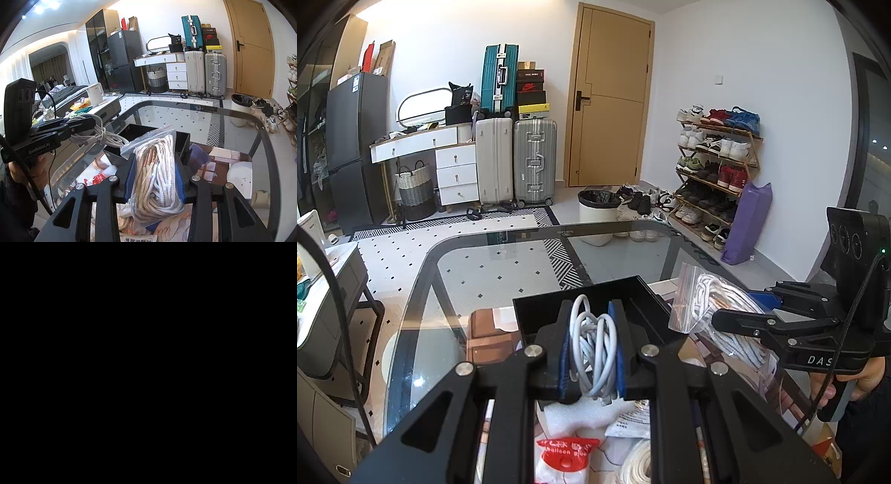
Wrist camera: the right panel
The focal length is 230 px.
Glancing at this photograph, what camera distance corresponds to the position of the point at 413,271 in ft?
3.231

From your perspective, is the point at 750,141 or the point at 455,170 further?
the point at 455,170

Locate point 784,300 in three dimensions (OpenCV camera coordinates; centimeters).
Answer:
(18.1, 5.0, 15.4)

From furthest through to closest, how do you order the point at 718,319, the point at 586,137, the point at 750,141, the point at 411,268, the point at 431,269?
the point at 586,137, the point at 750,141, the point at 411,268, the point at 431,269, the point at 718,319

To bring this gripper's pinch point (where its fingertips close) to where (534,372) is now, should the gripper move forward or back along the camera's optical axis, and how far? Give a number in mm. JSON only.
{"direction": "back", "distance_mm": 59}

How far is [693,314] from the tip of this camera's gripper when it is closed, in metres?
0.080

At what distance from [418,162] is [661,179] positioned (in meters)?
2.556

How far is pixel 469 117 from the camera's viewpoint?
4.569 feet

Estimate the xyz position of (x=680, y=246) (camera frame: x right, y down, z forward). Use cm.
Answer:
(23.6, -0.2, 58.2)

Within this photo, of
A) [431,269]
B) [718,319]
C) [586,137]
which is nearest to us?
[718,319]

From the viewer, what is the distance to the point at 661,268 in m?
0.492

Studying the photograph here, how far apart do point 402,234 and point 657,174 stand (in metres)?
2.547

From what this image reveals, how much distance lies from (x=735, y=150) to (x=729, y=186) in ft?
0.845

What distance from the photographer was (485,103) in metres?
1.345

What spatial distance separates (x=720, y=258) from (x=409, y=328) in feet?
5.483

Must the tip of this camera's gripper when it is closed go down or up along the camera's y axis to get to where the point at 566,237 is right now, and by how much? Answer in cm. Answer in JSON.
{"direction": "up", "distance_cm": 6.2}

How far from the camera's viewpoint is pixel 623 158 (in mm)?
2492

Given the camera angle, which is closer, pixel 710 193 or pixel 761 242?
pixel 761 242

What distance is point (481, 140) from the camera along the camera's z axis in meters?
1.451

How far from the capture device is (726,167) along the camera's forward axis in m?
1.302

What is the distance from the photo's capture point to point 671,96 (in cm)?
186.9

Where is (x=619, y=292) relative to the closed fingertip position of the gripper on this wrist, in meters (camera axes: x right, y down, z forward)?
(0.039, 0.028, 0.185)

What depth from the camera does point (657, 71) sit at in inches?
75.05

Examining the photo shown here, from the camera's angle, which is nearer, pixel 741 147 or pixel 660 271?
pixel 660 271

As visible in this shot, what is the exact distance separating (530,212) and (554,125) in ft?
2.375

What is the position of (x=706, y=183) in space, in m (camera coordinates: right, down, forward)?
(0.837, -0.474, 1.484)

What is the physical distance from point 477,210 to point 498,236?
1333mm
